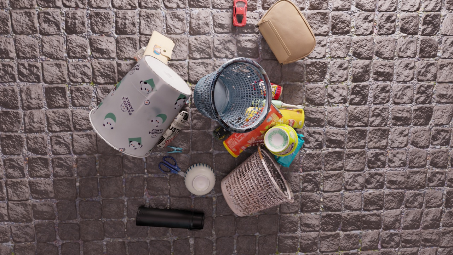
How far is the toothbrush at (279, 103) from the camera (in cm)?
114.3
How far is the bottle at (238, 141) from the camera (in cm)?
117.0
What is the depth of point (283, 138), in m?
1.01
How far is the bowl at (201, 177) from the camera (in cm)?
117.2
